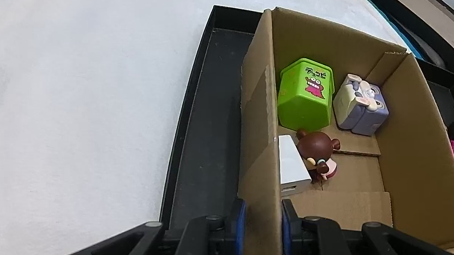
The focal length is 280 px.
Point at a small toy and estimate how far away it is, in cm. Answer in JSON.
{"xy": [306, 88], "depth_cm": 23.4}
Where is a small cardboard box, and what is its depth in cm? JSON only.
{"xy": [397, 177], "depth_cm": 24.6}
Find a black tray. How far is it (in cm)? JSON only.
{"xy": [203, 172], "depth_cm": 23.5}
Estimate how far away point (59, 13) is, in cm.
29.9
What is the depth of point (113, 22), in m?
0.310
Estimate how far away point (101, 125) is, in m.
0.237
